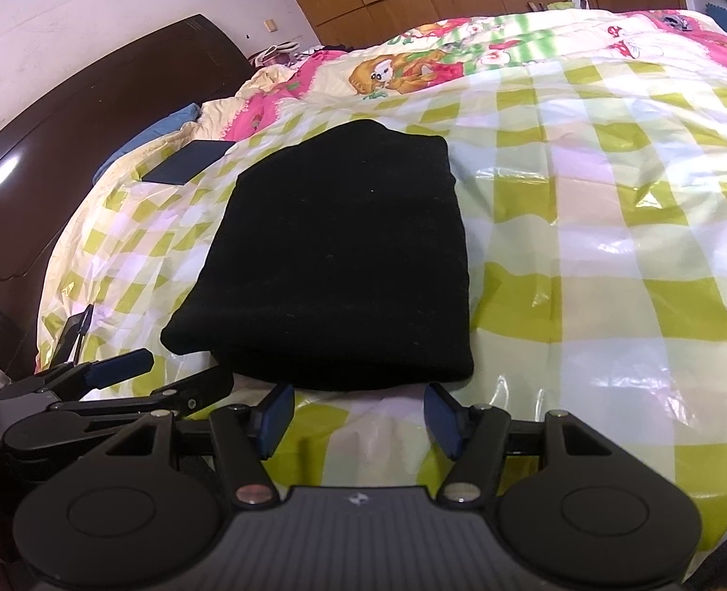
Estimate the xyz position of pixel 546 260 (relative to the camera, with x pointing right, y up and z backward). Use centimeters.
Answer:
(11.8, 2.3, -20.5)

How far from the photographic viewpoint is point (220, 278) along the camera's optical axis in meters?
0.258

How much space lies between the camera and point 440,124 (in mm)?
391

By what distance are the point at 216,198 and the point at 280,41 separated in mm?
1857

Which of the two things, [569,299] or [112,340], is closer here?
[569,299]

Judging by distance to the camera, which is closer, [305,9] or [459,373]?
[459,373]

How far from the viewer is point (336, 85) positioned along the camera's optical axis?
2.743 ft

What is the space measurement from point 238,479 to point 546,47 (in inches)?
29.27

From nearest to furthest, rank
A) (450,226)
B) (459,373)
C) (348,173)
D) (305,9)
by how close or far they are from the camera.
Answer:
1. (459,373)
2. (450,226)
3. (348,173)
4. (305,9)

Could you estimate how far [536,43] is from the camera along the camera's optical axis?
485 mm

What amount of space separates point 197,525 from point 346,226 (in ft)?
0.703

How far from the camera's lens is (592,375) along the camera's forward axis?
13.4cm

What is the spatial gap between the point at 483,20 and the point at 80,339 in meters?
1.292

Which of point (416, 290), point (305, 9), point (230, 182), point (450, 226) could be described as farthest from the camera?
point (305, 9)

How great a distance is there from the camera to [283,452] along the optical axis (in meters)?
0.176

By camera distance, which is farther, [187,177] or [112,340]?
[187,177]

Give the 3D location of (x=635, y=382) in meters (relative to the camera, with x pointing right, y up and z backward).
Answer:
(0.123, -0.038, -0.119)

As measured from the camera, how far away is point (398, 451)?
15.2cm

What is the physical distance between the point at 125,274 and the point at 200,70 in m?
1.124

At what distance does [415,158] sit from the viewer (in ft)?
0.903

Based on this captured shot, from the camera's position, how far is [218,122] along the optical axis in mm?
907

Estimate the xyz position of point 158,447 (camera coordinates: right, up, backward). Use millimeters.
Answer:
(-47, -34, -65)

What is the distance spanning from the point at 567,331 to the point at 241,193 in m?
0.295
